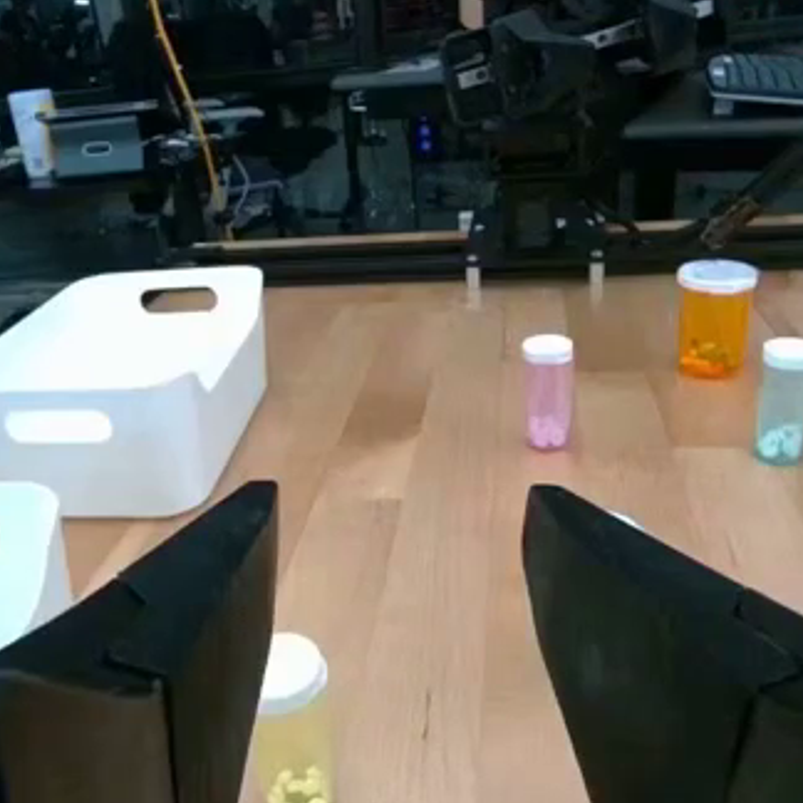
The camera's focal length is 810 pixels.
Robot, is the white cap @ x=296, y=665 under 10 inches from your finger tips? True or false? true
Robot, is the pale yellow bottle @ x=291, y=759 under 10 inches from your finger tips? True or false? true
Robot, is the pink bottle @ x=551, y=350 under 6 inches from your finger tips? True or false? false
